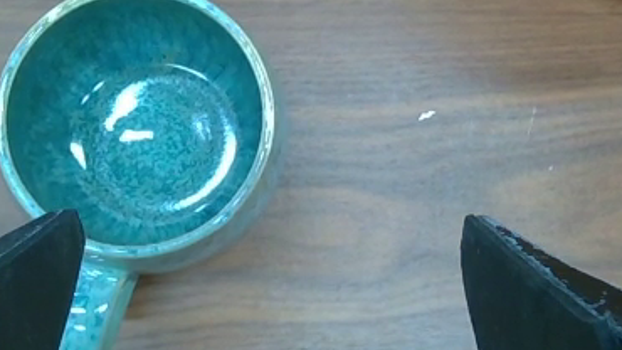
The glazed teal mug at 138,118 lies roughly 15.5 centimetres from the fingertips.
